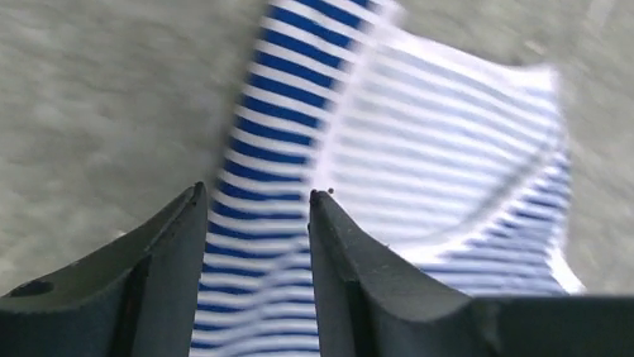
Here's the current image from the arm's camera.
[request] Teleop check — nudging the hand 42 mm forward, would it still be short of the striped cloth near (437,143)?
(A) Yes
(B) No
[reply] (A)
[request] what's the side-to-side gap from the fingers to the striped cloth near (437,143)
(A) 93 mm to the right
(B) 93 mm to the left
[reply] (A)
